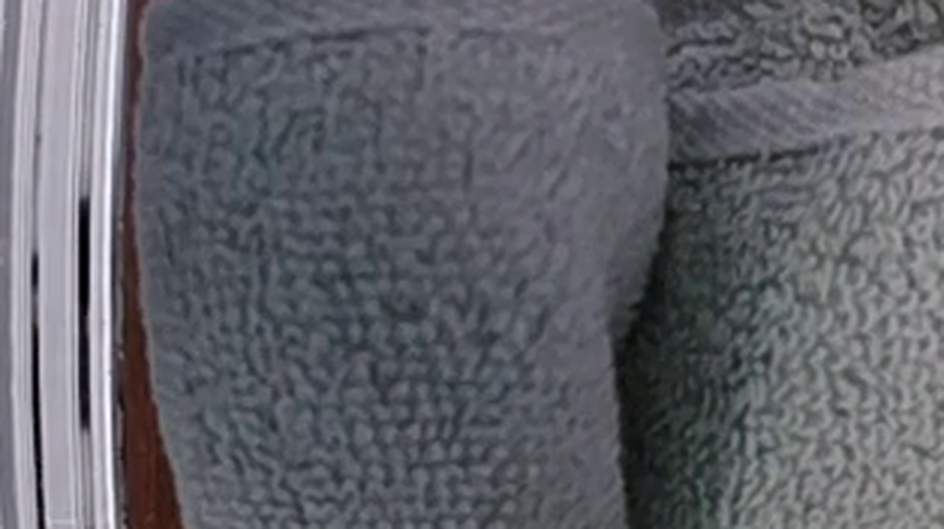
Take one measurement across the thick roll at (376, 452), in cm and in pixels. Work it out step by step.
Actual size ≈ 3.3 cm
Edge pixels: (167, 444), (621, 463)
Size in the image = √((621 − 167)² + (463 − 444)²) = 454 px
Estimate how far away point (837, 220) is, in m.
0.078
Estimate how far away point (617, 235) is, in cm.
7.3
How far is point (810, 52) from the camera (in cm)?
8.4
